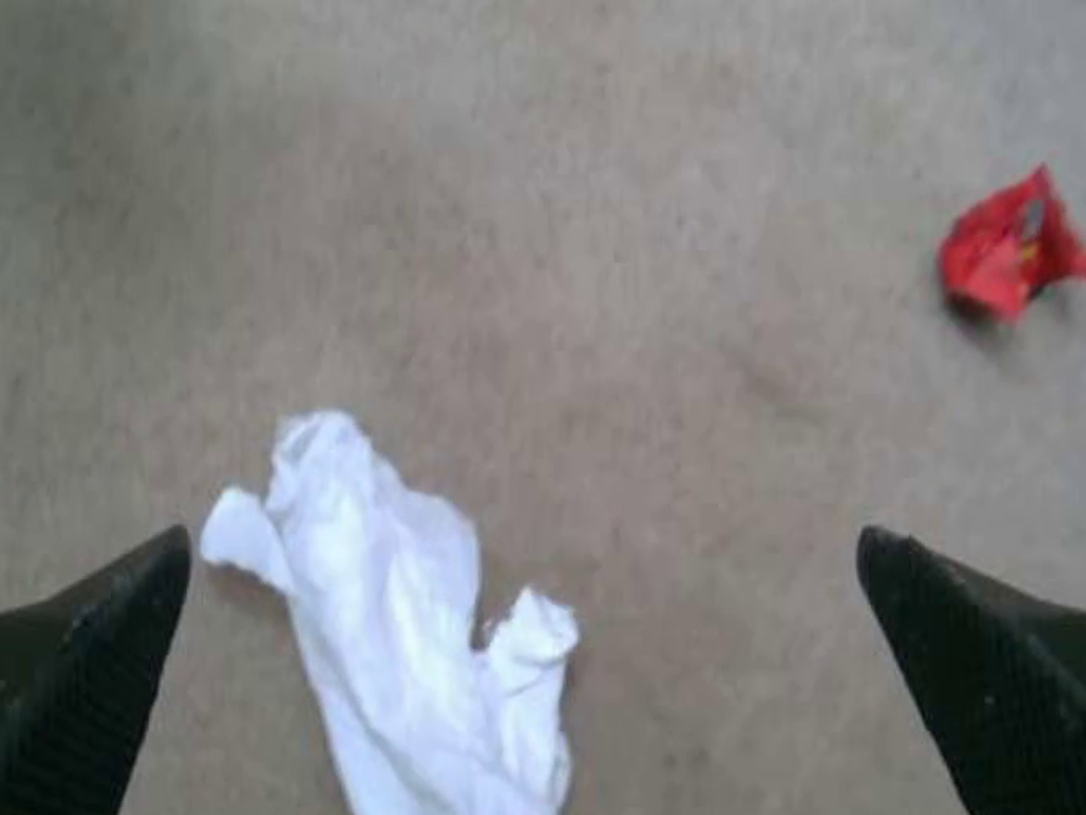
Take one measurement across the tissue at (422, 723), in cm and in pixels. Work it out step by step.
Physical span ≈ 7.7 cm
Edges: (337, 768), (575, 646)
Span in pixels = √((575 - 337)² + (768 - 646)²) = 267 px
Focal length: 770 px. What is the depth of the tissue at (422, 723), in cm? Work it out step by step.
Distance from the camera = focal length · physical span / span in pixels = 770 · 7.7 / 267 = 22.2 cm
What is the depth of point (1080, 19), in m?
0.409
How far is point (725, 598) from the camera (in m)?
0.258
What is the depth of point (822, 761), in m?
0.243
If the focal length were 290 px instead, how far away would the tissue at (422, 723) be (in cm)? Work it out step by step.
Distance from the camera = focal length · physical span / span in pixels = 290 · 7.7 / 267 = 8.4 cm
